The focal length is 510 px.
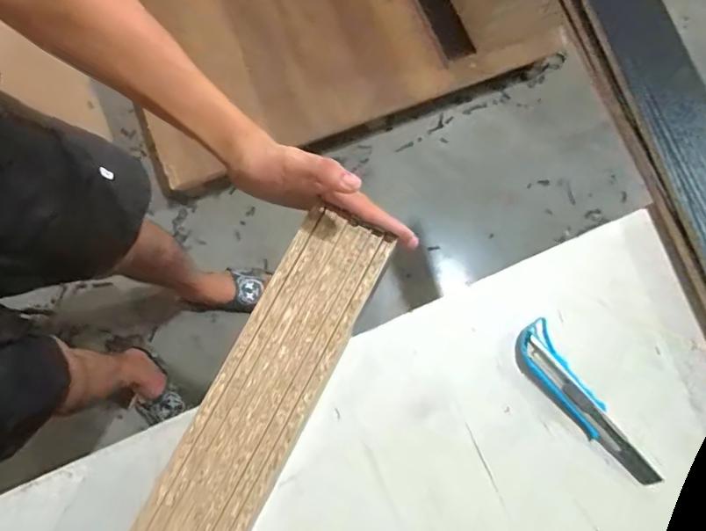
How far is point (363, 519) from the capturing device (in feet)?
1.710

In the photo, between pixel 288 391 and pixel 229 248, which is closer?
pixel 288 391

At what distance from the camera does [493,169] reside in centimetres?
145.6

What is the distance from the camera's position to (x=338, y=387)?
544 mm

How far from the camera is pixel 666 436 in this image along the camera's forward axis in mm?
529

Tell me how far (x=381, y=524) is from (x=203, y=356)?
0.911 meters

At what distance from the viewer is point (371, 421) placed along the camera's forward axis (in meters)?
0.535

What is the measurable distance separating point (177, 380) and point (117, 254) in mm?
560

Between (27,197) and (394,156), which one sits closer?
(27,197)

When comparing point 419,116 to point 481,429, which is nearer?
point 481,429

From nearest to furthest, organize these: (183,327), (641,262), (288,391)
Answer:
(288,391) < (641,262) < (183,327)

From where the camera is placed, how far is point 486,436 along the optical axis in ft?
1.744

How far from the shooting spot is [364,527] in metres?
0.520

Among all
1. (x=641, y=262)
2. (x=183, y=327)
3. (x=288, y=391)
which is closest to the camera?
(x=288, y=391)

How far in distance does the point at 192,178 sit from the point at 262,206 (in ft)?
0.710

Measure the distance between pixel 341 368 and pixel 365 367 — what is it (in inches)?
1.05

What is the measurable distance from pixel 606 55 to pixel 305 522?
2.006ft

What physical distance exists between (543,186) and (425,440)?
1.092 meters

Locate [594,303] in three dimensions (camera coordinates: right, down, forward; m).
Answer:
(0.268, 0.042, 0.565)

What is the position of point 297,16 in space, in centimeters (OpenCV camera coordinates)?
(-15.7, -70.1, 143.2)

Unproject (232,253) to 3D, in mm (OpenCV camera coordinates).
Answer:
(-326, -32, 1372)

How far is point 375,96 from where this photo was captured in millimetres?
1434

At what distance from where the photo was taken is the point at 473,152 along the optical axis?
146.4 centimetres
